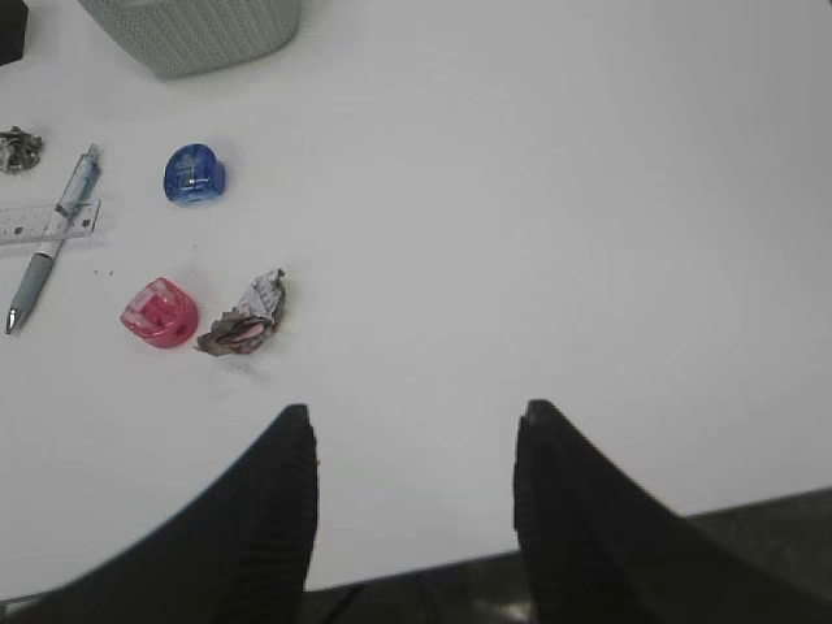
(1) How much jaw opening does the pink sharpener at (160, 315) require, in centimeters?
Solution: approx. 4.1 cm
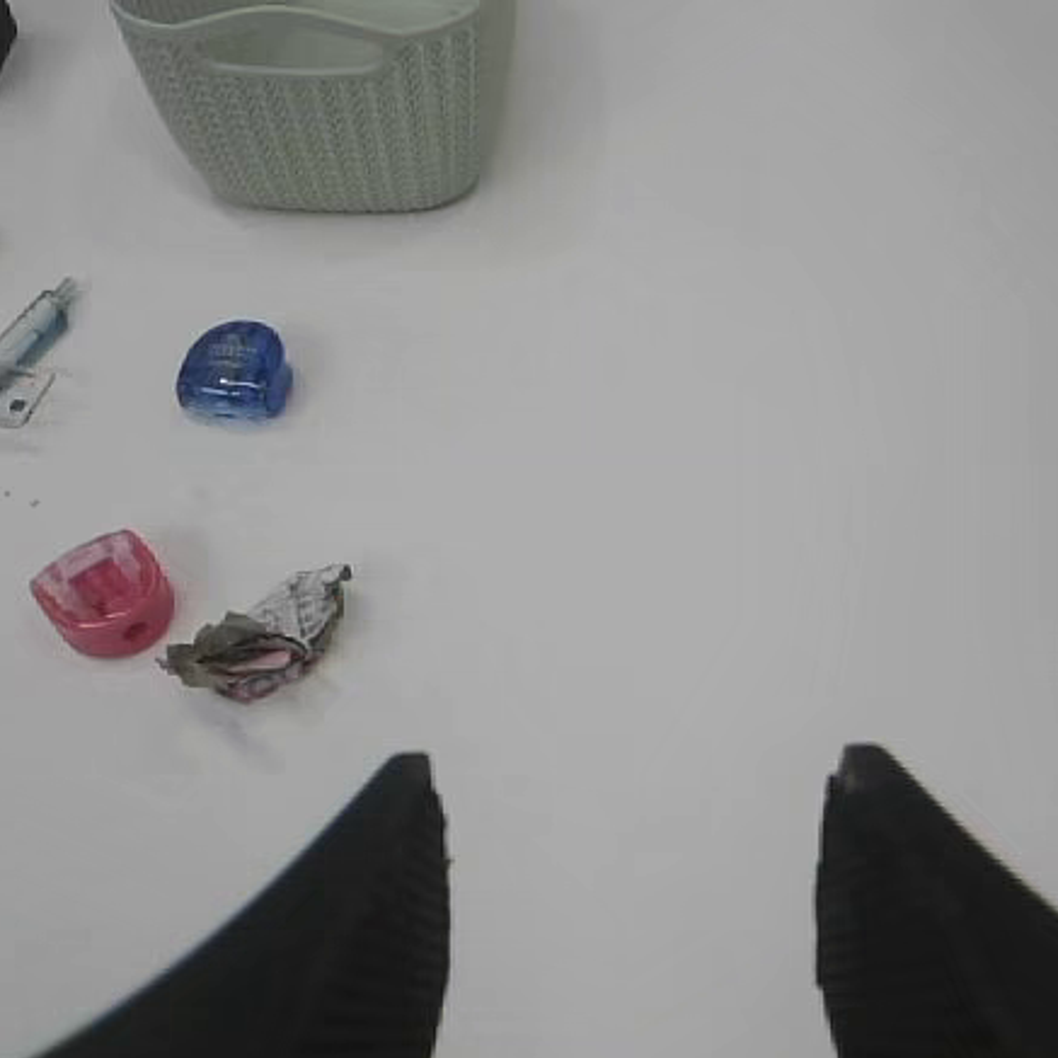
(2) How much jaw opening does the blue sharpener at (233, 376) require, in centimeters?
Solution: approx. 3.8 cm
